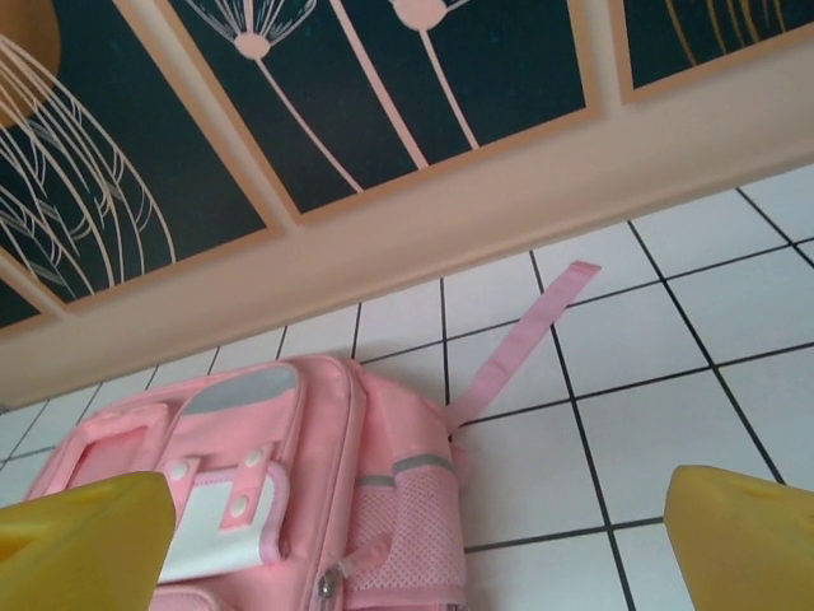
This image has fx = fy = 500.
- Estimate the left/right move needed to align the gripper with the bag at (312, 471). Answer in a sentence.
- The left/right displacement of the bag at (312, 471) relative to the tool tip is 6.4 centimetres left.
- How far away from the viewer does the bag at (312, 471) sit? Answer in a sentence.
- Looking through the camera, the bag at (312, 471) is about 32.3 centimetres away.
